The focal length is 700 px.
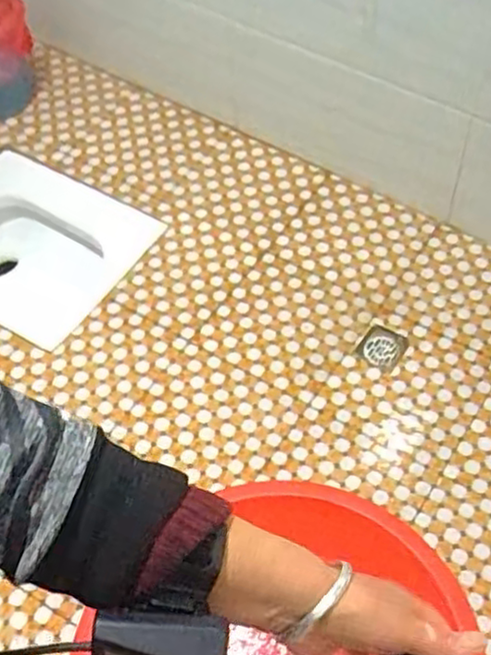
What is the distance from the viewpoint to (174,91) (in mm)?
1958

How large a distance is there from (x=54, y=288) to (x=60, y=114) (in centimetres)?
48.1

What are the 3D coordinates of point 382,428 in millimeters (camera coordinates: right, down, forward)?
(272, 203, 1362)

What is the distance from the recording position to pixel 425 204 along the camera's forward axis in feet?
5.409

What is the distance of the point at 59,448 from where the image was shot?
35.3 cm

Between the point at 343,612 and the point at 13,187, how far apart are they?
1.711 meters

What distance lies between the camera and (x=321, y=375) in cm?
145.3

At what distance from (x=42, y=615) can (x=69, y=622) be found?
0.162 feet

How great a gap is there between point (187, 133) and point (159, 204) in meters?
0.248

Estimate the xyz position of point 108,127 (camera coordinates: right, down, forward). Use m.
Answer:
(-0.342, -0.492, 1.976)

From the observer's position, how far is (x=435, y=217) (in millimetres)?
1641

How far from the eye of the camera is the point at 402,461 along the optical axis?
131.7 centimetres

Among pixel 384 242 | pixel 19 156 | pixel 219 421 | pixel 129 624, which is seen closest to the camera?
pixel 129 624

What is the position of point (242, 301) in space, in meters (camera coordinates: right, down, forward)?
(-0.003, -0.047, 1.594)

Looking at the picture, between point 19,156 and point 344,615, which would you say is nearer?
point 344,615

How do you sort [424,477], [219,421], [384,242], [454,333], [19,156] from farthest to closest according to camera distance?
[19,156] → [384,242] → [454,333] → [424,477] → [219,421]

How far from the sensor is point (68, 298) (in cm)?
181.8

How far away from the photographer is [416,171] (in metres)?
1.624

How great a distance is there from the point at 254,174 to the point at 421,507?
940 mm

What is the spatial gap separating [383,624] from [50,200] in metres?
1.641

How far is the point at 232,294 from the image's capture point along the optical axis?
1.602 metres

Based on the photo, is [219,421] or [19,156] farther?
[19,156]

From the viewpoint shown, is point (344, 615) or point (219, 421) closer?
point (344, 615)
